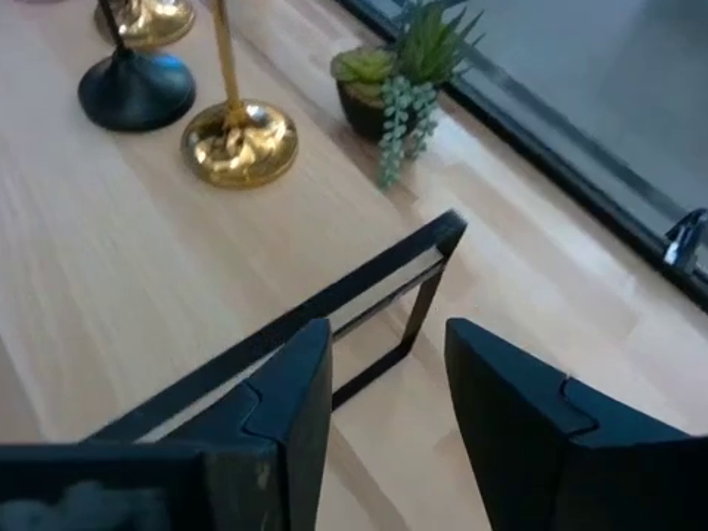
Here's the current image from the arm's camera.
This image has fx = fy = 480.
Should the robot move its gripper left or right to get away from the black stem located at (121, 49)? right
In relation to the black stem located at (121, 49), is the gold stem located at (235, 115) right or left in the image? right
